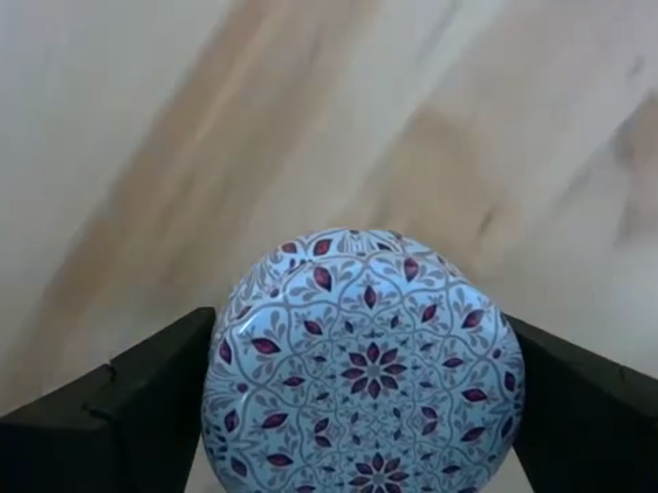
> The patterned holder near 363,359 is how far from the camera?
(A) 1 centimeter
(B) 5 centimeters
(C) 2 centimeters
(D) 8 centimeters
D
